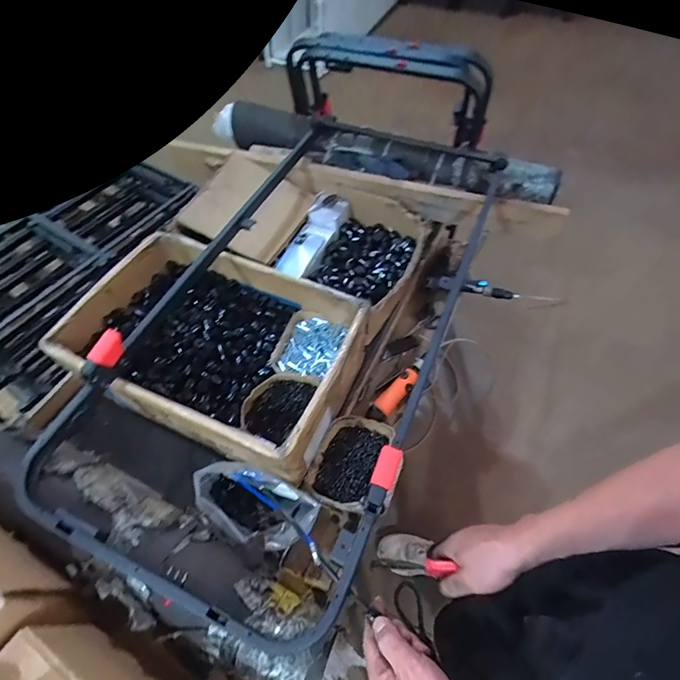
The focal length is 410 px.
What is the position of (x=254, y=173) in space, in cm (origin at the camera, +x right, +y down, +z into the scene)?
(-23.4, -45.8, 111.4)

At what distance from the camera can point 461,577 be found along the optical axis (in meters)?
0.514

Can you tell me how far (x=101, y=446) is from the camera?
837 mm

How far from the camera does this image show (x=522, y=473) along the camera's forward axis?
1.642 meters

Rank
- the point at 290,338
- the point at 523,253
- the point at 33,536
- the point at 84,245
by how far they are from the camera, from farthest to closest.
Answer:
the point at 84,245, the point at 523,253, the point at 290,338, the point at 33,536

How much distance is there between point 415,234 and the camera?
104.5 centimetres

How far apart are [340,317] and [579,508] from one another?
0.544 m

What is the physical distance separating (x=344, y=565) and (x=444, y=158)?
1.001m

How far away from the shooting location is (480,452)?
165.8cm

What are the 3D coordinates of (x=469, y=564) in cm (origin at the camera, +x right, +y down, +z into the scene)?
(16.2, 28.0, 50.7)

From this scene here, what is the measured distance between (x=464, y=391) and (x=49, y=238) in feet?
5.978

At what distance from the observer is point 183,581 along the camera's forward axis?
20.13 inches

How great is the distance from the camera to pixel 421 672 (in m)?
0.410

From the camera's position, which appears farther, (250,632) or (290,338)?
(290,338)

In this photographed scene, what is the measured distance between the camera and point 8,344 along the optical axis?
1.463m

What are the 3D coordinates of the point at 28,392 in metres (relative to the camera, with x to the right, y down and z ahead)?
(-1.188, 0.201, 1.550)

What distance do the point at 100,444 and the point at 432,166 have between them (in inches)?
40.35

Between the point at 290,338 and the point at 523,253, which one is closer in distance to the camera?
the point at 290,338

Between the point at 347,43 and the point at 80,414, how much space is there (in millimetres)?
1093

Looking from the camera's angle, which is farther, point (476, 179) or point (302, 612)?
point (476, 179)

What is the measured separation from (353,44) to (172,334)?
884mm

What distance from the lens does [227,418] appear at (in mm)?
824

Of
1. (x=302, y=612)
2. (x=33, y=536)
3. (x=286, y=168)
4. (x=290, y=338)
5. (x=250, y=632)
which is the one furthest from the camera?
(x=286, y=168)
